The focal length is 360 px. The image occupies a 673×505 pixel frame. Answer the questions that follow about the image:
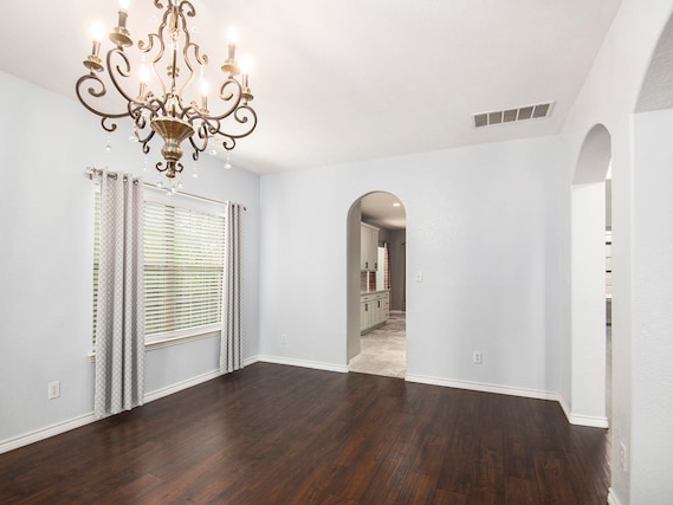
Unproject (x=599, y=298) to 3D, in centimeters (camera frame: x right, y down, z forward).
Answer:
(212, 37, 297)

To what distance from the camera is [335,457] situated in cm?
250

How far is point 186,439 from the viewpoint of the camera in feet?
8.95

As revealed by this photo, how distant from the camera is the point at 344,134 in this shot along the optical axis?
3675 mm

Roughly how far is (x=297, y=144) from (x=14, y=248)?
2635 mm

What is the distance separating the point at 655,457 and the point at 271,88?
312 centimetres

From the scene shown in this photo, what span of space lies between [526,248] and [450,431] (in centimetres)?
201

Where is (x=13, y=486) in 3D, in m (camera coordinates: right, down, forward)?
(-1.93, 1.40, 2.10)

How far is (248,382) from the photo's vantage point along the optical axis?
410 centimetres

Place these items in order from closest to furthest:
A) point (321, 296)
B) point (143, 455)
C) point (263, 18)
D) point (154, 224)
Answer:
1. point (263, 18)
2. point (143, 455)
3. point (154, 224)
4. point (321, 296)

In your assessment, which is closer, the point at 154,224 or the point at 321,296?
the point at 154,224

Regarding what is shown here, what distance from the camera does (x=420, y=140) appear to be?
3.86 metres

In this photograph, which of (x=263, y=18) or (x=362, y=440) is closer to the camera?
(x=263, y=18)

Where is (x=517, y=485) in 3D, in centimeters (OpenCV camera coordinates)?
(109, 140, 220)

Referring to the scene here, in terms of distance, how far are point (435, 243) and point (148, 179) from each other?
123 inches

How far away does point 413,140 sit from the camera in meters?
3.86

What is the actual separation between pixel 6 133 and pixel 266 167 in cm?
270

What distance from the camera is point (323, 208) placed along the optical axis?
4.80 meters

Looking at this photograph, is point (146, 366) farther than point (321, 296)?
No

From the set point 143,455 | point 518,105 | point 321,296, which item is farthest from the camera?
point 321,296

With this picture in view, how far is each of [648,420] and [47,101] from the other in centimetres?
432

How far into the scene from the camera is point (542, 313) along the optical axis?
3.71m

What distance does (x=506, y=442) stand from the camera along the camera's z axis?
2.73m
